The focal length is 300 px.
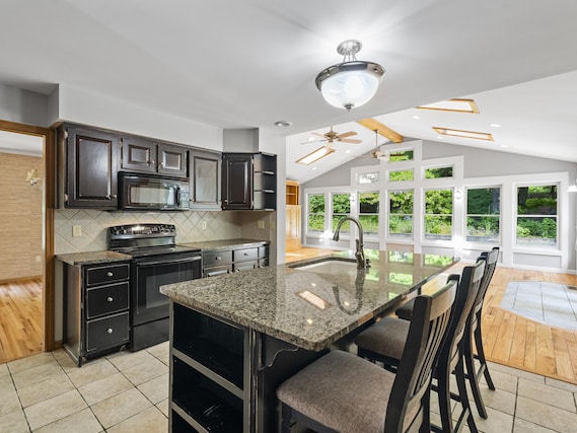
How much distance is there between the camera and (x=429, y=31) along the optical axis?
1801 mm

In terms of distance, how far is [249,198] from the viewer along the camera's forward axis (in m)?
3.89

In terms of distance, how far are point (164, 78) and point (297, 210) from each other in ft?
26.3

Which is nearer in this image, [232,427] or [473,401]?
[232,427]

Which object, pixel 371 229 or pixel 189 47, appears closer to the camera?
pixel 189 47

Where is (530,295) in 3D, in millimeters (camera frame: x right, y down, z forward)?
(3753, 1230, 4912)

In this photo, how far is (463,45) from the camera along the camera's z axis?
6.39 ft

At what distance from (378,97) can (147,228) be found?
2.77m

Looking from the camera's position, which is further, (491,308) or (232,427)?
(491,308)

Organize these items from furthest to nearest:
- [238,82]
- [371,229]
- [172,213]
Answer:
1. [371,229]
2. [172,213]
3. [238,82]

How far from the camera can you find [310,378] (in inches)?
46.8

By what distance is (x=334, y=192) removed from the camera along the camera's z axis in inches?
399

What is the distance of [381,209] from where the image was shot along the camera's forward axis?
9.10 m

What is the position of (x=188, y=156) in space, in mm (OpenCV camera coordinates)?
(-1174, -696, 3492)

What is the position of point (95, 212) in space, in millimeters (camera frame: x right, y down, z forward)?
(-2002, -41, 3066)

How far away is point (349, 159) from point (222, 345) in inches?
347

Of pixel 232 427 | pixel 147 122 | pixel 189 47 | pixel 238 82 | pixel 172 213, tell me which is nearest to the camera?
pixel 232 427

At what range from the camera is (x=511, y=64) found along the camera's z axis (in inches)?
86.6

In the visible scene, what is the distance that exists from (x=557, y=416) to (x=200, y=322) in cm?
234

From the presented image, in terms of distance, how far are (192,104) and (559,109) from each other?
4060 mm

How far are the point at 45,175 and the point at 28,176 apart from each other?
2.90 meters

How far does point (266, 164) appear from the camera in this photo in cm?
407

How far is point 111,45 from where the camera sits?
1.92 m
